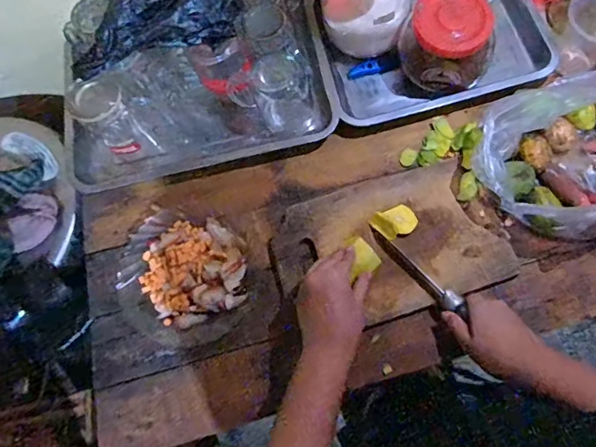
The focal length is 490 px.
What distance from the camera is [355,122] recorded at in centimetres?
68.6

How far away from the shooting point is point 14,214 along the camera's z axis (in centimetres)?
75.6

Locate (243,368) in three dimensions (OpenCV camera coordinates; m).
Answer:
(-0.062, 0.174, 0.649)

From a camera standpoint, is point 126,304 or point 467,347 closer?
point 467,347

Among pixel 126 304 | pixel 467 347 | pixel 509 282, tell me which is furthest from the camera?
pixel 126 304

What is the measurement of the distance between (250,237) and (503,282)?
0.342 metres

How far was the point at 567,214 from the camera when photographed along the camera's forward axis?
21.32 inches

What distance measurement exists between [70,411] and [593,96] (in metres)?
0.874

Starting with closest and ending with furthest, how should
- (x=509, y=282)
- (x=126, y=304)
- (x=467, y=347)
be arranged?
(x=467, y=347)
(x=509, y=282)
(x=126, y=304)

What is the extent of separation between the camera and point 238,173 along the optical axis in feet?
2.380

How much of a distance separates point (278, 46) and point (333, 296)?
0.349 meters

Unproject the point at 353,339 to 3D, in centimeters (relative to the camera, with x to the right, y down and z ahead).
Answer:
(6.1, 11.7, 52.2)

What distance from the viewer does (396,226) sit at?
0.638 meters

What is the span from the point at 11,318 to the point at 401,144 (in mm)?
581

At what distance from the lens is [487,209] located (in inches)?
25.45

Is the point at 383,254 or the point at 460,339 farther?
the point at 383,254

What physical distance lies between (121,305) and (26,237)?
18.7 centimetres

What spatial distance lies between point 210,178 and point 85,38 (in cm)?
26.8

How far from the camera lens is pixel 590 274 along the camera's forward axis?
0.616 m

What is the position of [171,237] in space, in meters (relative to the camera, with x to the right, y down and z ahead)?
(-0.163, 0.015, 0.683)

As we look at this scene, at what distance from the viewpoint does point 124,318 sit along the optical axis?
69.1cm

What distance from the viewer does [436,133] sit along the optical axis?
688 millimetres
